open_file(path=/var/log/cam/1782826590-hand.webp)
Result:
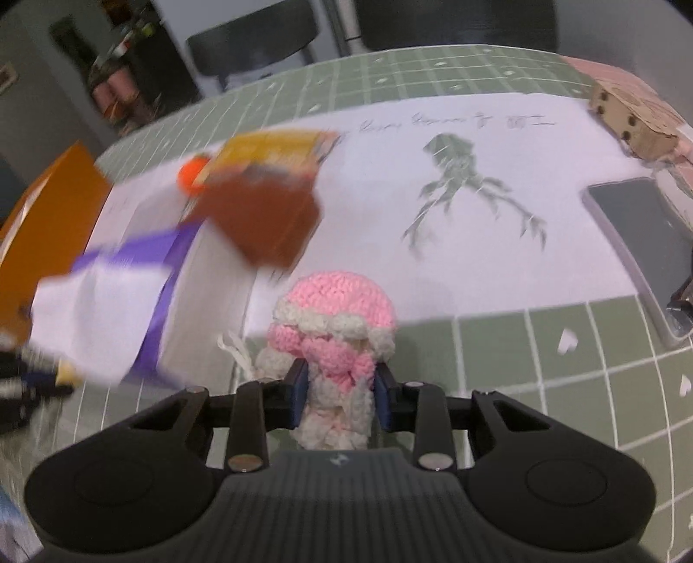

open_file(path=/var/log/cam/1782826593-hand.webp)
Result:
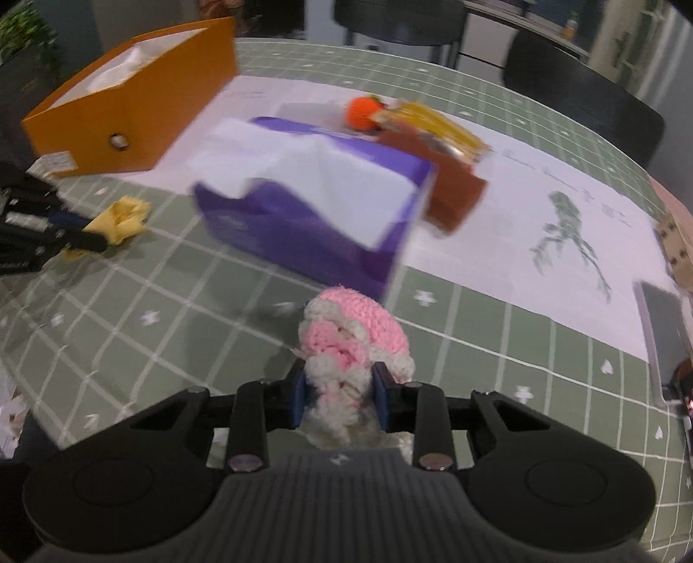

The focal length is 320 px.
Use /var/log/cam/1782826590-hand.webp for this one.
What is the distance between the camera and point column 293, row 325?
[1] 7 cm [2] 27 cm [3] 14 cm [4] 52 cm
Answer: 3
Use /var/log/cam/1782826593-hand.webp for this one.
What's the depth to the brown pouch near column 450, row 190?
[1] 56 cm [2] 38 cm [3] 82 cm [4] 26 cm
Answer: 4
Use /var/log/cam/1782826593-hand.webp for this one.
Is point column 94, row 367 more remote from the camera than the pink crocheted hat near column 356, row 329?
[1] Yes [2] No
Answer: 1
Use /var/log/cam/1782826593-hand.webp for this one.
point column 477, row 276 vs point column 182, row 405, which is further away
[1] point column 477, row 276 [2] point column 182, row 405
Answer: 1
